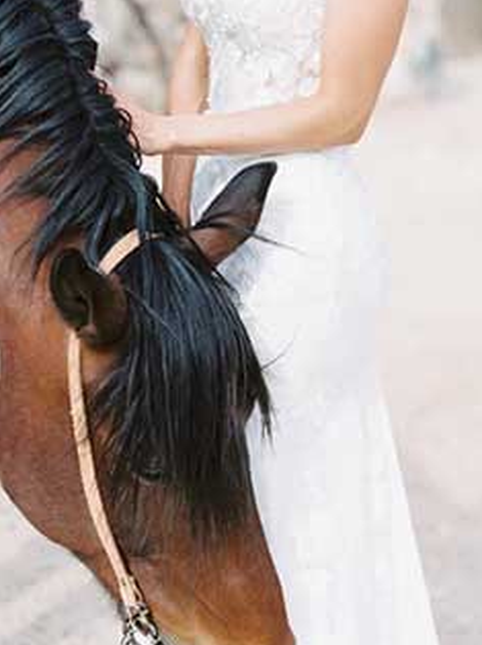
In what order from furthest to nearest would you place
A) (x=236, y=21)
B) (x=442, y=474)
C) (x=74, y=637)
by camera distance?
(x=442, y=474) > (x=74, y=637) > (x=236, y=21)

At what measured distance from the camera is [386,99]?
1013 cm

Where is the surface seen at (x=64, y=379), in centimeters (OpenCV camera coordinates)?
(-20, 7, 159)

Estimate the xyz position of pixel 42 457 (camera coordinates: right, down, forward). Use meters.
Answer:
(-0.24, 0.16, 1.64)

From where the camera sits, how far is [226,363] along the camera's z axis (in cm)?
156

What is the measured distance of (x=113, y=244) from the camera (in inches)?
63.2

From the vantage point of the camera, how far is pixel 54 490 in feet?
5.42

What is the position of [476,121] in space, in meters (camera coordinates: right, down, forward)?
(1.69, -1.45, 9.96)

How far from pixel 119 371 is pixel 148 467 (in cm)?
12

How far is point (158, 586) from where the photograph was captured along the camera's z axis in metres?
1.63

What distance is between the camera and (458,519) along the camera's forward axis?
3773 millimetres

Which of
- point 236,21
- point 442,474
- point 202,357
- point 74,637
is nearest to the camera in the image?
point 202,357

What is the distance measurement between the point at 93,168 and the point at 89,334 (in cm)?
22

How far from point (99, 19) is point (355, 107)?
596 cm

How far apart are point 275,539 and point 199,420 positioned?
0.42 metres

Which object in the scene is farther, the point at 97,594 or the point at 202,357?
the point at 97,594

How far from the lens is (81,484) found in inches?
64.1

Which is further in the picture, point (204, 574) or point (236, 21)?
point (236, 21)

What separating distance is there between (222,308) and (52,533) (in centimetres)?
37

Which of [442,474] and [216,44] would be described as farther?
[442,474]

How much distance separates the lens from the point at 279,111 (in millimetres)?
1869

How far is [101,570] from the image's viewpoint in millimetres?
1686

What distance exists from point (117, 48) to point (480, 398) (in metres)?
3.89
